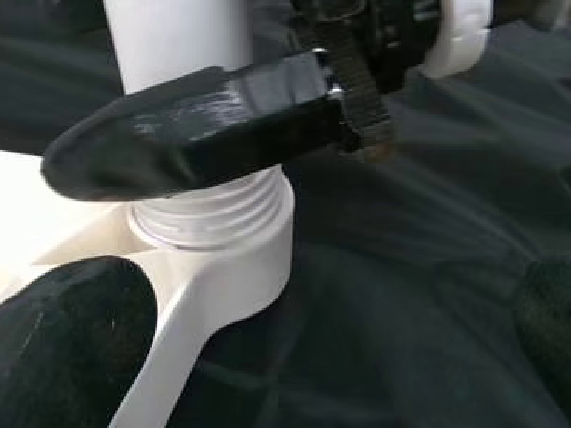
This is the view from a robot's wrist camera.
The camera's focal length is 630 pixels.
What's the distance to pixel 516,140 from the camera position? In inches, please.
Maybe 12.8 in.

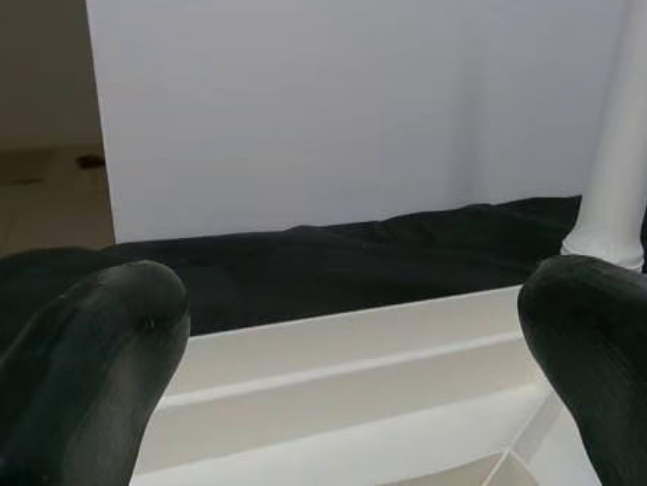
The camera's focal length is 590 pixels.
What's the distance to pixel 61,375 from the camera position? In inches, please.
Maybe 2.5 in.

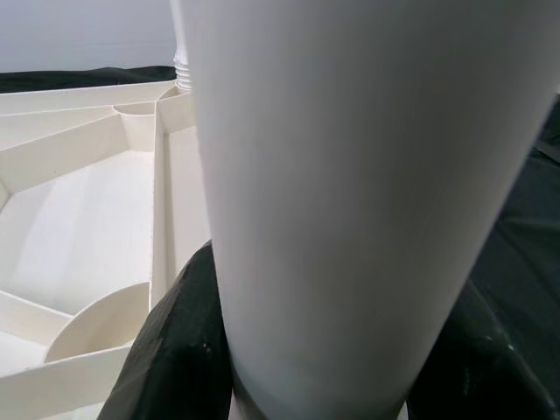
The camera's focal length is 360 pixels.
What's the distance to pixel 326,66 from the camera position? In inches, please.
Maybe 1.5 in.

